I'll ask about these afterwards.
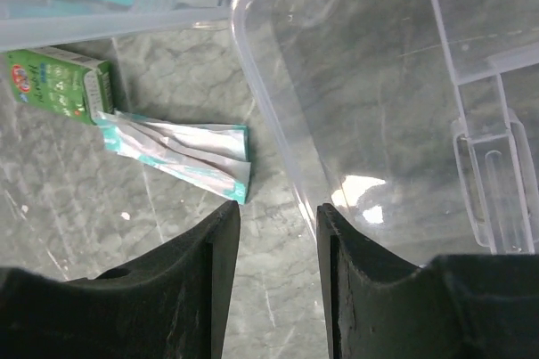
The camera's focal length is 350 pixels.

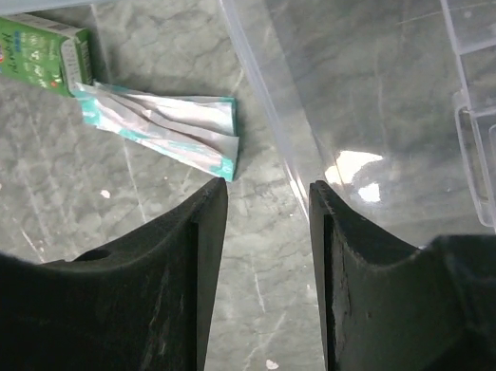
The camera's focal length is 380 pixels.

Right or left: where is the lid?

right

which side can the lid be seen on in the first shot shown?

right

